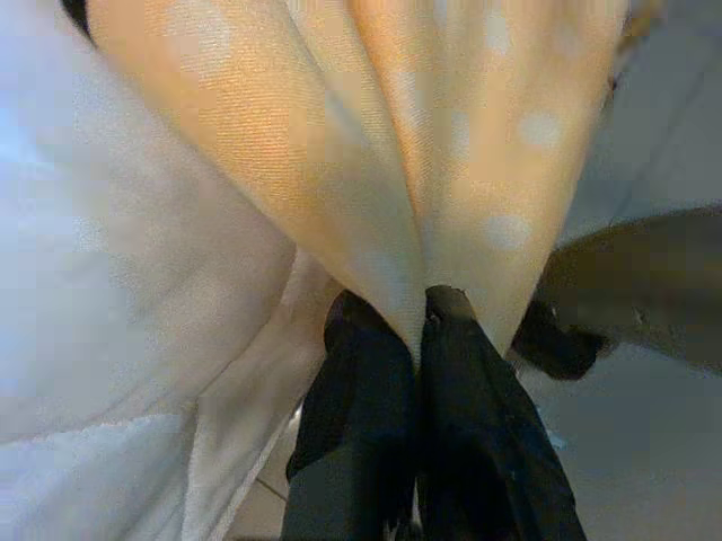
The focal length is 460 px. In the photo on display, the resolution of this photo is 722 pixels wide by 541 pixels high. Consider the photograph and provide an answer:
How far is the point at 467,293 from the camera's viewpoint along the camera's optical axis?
107 millimetres

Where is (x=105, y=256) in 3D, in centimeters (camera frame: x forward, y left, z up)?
(7.9, 4.5, 0.3)

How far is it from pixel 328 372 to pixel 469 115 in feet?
0.23

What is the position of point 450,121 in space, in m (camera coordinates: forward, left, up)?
(0.101, -0.019, 0.033)

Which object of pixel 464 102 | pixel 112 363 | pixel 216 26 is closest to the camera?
pixel 216 26

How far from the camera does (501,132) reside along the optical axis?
0.366 ft

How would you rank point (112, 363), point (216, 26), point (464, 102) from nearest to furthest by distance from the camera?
1. point (216, 26)
2. point (112, 363)
3. point (464, 102)

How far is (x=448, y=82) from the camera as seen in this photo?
0.325 ft

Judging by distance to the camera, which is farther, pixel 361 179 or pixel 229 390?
pixel 229 390

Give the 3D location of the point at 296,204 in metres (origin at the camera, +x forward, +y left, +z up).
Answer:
(0.069, 0.010, 0.010)

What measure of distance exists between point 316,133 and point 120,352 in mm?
53

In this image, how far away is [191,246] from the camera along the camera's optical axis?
8.7 centimetres

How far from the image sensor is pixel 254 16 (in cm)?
6.3

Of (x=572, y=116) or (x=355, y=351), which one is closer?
(x=355, y=351)

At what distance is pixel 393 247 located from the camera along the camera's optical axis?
0.238ft

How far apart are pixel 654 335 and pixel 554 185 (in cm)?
19.9

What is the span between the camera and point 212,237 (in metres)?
0.09

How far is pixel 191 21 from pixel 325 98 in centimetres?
2.1

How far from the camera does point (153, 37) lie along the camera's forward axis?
0.206ft

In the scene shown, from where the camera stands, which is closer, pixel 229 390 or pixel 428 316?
pixel 428 316

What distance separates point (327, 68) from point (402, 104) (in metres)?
0.02

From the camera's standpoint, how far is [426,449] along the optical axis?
2.52 inches

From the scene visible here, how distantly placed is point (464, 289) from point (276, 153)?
0.06m
